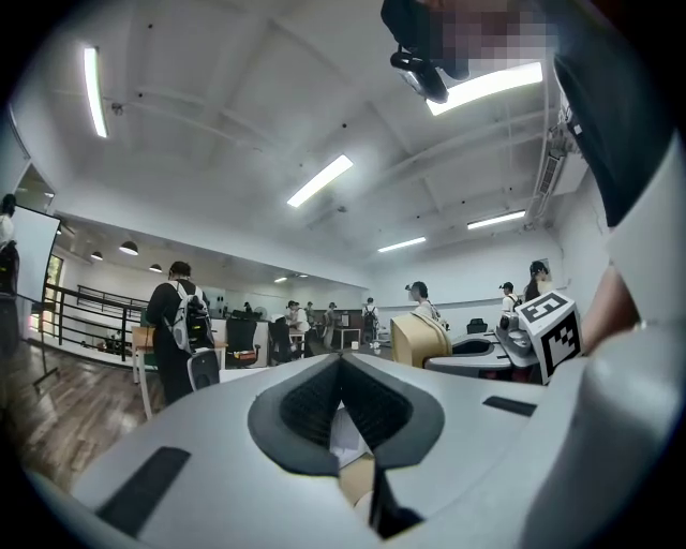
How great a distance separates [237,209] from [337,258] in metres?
2.987

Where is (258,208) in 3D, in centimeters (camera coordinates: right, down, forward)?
(-183.9, -149.0, 325.1)

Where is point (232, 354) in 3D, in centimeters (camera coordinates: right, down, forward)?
(-165.9, 121.4, 204.8)

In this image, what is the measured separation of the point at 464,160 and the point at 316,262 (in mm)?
3956

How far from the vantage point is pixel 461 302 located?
13.045 ft

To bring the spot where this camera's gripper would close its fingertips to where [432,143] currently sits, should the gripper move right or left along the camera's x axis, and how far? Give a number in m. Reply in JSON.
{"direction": "right", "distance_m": 1.438}

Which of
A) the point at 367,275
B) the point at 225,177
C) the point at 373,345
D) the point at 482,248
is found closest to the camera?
the point at 373,345

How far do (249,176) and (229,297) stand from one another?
4368 millimetres

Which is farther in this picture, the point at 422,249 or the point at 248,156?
the point at 422,249

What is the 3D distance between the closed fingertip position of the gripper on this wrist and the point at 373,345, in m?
1.884

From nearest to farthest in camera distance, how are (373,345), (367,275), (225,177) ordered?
1. (373,345)
2. (225,177)
3. (367,275)

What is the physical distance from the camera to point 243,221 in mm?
2982

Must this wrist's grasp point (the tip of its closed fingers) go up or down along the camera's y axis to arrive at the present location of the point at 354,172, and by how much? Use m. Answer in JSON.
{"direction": "up", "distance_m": 1.957}

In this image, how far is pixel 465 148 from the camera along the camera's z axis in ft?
5.947

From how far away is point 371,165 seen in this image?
2533mm

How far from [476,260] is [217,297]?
8.585 m

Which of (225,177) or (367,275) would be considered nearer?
(225,177)

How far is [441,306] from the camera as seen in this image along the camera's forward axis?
4.341 m

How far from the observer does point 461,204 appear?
3076 mm

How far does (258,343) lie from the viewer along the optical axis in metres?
2.615

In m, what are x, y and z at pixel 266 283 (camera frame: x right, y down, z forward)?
(-3.052, 0.357, 6.268)

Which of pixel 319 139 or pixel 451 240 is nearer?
pixel 319 139

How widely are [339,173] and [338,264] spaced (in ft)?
10.601

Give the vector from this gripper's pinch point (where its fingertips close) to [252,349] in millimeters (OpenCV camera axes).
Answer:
(-1508, 1205, 2295)

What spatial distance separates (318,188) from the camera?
2049 mm

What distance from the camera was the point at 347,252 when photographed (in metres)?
5.292

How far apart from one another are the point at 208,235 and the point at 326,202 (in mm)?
2516
